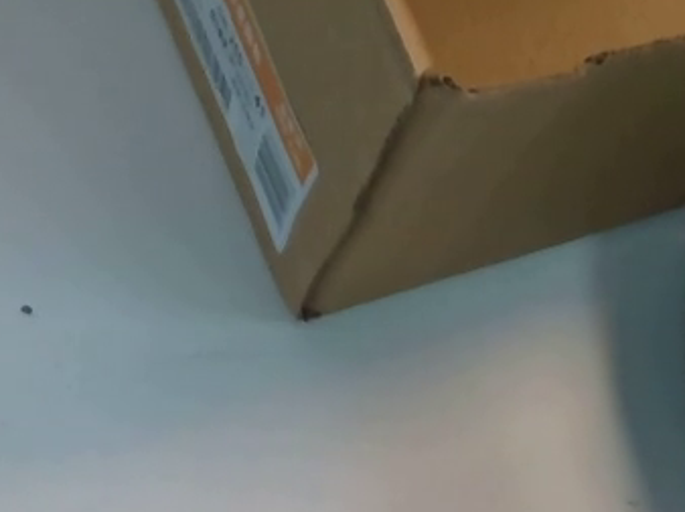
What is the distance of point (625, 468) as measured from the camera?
0.350 meters

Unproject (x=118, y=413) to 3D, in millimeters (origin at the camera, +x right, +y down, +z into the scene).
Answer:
(-59, 42, 324)

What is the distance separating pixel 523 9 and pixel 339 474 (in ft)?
0.550

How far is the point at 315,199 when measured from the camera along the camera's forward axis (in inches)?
11.22

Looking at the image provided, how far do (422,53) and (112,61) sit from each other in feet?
0.538

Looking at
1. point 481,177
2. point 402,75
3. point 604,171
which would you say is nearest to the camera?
point 402,75

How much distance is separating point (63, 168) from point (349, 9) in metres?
0.138

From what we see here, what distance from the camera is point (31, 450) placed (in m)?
0.315

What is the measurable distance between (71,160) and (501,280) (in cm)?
12.9

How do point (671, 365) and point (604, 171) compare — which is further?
point (671, 365)

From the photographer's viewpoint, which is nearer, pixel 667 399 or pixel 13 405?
pixel 13 405

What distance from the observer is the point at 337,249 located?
294 millimetres

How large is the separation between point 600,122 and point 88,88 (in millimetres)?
158

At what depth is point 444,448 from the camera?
34.0 centimetres

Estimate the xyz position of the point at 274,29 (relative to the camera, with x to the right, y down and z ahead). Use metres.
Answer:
(-0.015, -0.050, 0.279)

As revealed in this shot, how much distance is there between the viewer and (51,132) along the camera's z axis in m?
0.354

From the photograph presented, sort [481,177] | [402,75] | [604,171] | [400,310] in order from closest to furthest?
1. [402,75]
2. [481,177]
3. [604,171]
4. [400,310]

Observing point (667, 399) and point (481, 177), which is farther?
point (667, 399)

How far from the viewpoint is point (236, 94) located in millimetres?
317

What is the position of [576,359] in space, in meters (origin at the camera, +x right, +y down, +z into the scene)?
(0.070, 0.031, 0.362)

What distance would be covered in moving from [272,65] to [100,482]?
116 mm

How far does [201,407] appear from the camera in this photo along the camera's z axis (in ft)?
1.081

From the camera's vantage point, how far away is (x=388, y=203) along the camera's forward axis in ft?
0.897
